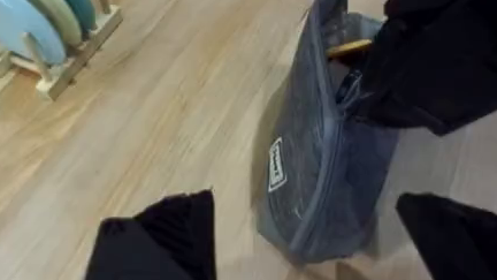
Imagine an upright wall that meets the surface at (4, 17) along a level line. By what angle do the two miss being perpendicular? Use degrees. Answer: 87°.
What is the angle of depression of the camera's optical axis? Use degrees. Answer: 55°.
